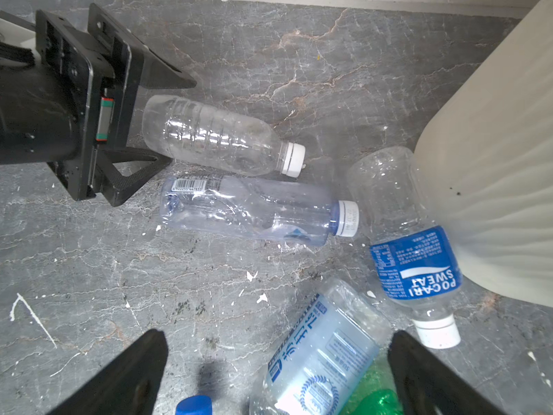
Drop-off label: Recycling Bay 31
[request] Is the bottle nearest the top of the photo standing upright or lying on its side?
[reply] The bottle nearest the top is lying on its side.
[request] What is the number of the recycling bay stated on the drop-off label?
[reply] Bay 31
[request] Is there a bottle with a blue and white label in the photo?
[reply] Yes, there is a bottle with a blue and white label.
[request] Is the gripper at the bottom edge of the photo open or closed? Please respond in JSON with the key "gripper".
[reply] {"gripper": "open"}
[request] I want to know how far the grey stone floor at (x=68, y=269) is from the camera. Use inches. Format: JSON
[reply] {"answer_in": 9.8}
